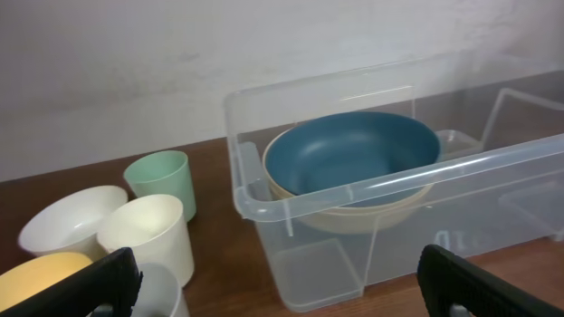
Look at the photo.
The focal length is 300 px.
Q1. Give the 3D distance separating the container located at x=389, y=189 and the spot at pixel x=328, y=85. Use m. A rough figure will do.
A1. 0.26 m.

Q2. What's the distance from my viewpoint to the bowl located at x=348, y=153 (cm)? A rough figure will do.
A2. 43 cm.

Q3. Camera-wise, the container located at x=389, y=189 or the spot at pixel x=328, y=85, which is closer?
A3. The container located at x=389, y=189.

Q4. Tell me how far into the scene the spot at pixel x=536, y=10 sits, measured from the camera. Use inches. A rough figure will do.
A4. 25 in.

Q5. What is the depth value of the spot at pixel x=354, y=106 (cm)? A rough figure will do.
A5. 45 cm.

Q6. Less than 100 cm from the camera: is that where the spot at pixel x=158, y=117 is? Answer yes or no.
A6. Yes.

